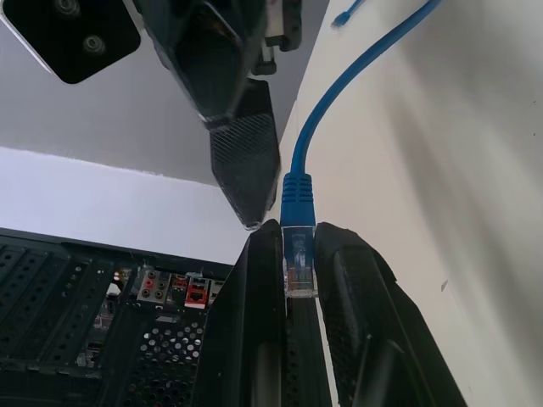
Query: Of the two, the spot at (x=178, y=177) and the spot at (x=104, y=33), which is closest to the camera?
Result: The spot at (x=104, y=33).
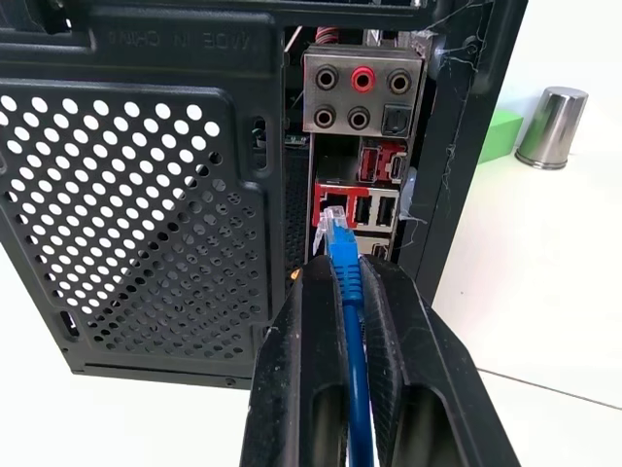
Query: Of the two, the spot at (x=228, y=298) and the red-framed port at (x=327, y=198), which is closest to the camera?
Result: The red-framed port at (x=327, y=198).
